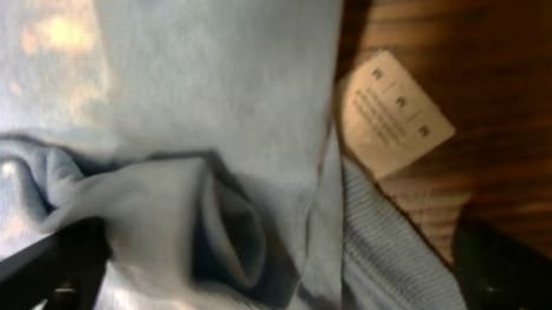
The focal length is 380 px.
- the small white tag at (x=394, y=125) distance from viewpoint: 9 cm
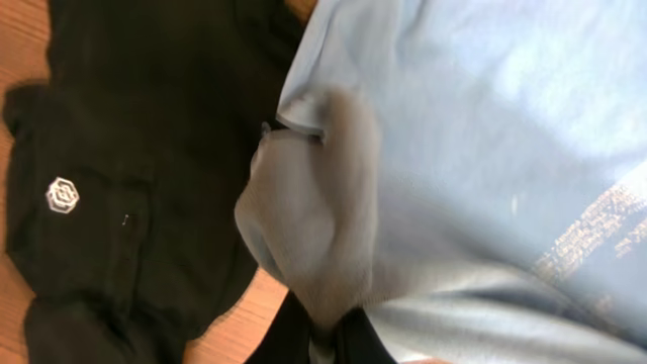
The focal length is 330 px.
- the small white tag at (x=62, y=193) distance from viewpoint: 25 cm
